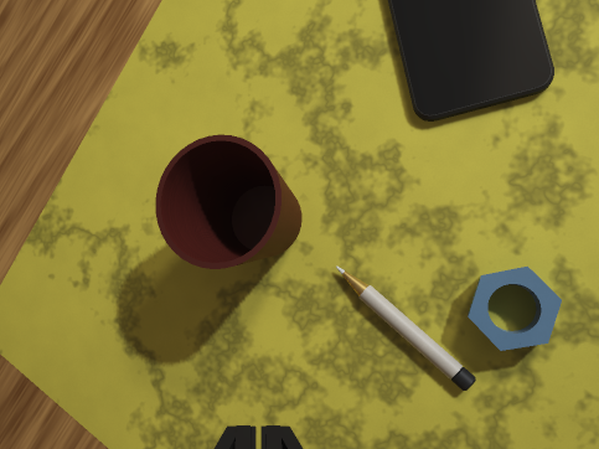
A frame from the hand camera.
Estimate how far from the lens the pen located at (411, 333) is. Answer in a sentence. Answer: The pen located at (411, 333) lies at roughly 13.3 inches from the camera.
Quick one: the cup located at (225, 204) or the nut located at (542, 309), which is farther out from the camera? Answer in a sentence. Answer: From the camera's viewpoint, the farther of the nut located at (542, 309) and the cup located at (225, 204) is the cup.
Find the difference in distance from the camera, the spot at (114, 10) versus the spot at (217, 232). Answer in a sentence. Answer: The depth of the spot at (114, 10) exceeds that of the spot at (217, 232) by 2.5 inches.
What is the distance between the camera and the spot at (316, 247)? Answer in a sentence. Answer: The distance from the camera to the spot at (316, 247) is 14.4 inches.
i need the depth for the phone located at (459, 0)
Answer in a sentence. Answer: The distance from the camera to the phone located at (459, 0) is 13.9 inches.
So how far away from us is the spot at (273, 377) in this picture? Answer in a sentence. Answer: The z-distance from the camera to the spot at (273, 377) is 14.3 inches.
